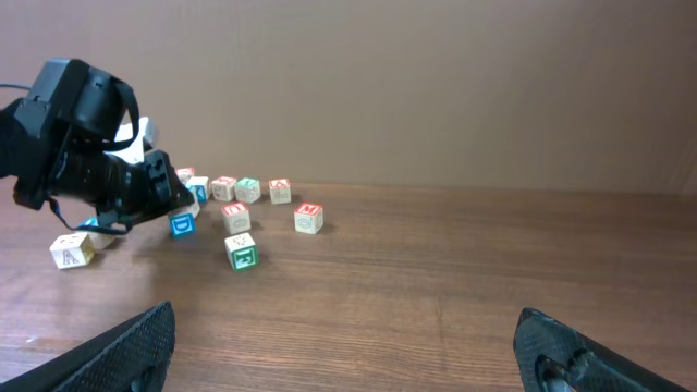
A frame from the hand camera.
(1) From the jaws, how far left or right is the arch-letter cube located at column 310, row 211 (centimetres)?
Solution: 4.9 centimeters left.
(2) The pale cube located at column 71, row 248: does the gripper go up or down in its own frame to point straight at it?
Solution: You'd move down.
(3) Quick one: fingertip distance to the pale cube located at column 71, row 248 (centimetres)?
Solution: Looks like 44.6 centimeters.
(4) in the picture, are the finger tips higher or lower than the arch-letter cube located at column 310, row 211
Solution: The finger tips are lower in the picture.
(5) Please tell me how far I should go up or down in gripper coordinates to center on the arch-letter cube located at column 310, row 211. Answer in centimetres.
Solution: Shift 15.0 centimeters down.
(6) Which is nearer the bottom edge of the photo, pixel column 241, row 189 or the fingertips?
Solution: The fingertips are nearer the bottom of the photo than pixel column 241, row 189.
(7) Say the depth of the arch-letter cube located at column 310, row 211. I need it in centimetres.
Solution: 48.2 centimeters, roughly.
